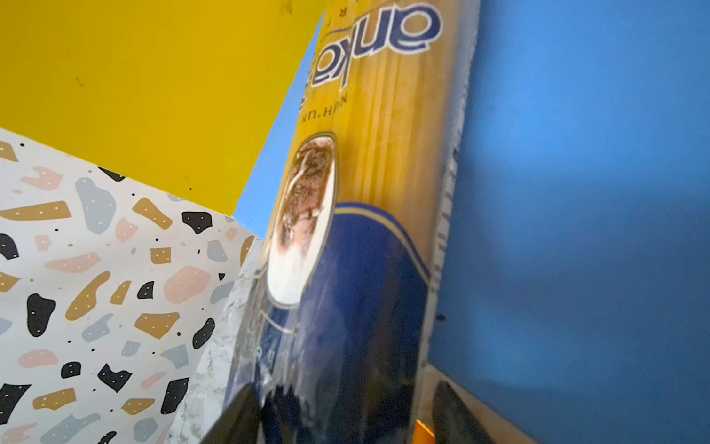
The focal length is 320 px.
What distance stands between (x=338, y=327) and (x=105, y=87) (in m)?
0.15

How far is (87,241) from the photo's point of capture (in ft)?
1.23

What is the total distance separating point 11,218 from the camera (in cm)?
32.8

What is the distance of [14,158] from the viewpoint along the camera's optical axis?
12.49 inches

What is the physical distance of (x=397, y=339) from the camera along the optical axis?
0.08 metres

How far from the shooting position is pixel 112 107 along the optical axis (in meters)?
0.14

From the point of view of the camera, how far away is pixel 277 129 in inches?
7.68

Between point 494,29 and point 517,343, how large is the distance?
0.330ft

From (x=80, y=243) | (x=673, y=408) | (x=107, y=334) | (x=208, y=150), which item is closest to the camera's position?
(x=673, y=408)

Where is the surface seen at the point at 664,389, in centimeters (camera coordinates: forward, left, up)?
(6.5, -6.2, -3.1)

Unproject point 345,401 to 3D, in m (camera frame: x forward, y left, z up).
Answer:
(0.071, 0.002, -0.038)

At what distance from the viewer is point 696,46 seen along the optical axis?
0.254 ft

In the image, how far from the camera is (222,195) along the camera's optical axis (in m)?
0.19

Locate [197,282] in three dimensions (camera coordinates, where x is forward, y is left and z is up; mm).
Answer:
(474, 241, -86)

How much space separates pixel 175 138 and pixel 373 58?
0.12 m

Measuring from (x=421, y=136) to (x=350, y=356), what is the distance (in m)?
0.06

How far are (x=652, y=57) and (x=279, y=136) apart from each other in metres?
0.16

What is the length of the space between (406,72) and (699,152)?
0.231ft

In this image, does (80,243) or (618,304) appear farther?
(80,243)

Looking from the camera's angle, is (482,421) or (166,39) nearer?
(482,421)

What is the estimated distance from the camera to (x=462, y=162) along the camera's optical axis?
0.354 ft

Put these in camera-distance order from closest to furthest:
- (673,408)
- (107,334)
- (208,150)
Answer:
1. (673,408)
2. (208,150)
3. (107,334)

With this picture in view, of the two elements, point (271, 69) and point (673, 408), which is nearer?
point (673, 408)
